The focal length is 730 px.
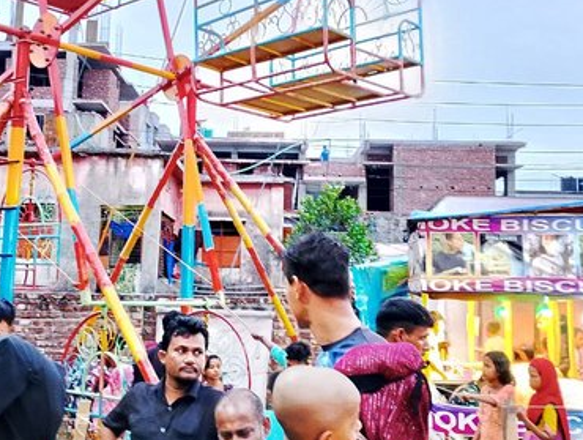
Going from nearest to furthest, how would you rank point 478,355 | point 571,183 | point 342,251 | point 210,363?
point 342,251, point 210,363, point 478,355, point 571,183

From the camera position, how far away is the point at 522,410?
270 inches

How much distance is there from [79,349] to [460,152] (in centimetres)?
2865

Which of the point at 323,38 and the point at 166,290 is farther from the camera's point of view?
the point at 166,290

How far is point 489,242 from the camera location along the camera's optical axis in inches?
398

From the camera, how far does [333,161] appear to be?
119ft

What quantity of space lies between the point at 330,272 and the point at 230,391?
110 cm

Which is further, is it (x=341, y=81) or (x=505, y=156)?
(x=505, y=156)

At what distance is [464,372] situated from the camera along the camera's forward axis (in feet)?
34.7

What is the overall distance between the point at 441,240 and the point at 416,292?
797 mm

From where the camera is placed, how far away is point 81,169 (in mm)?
16672

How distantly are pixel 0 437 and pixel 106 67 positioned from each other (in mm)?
35977

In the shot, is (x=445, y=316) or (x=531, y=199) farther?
(x=531, y=199)

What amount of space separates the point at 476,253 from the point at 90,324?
203 inches

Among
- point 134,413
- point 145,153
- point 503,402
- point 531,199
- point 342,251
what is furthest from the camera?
point 531,199

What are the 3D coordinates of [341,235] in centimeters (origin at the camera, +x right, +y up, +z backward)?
(143, -45, -2165)

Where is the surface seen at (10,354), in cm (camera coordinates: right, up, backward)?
(-70, -33, -178)

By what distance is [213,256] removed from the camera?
786 cm

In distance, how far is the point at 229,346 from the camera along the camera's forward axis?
12764mm

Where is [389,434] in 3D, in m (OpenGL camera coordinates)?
(0.26, -0.57, -1.99)

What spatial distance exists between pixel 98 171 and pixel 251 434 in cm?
1455

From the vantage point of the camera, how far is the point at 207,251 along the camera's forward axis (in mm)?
7809

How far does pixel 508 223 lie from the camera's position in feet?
32.9
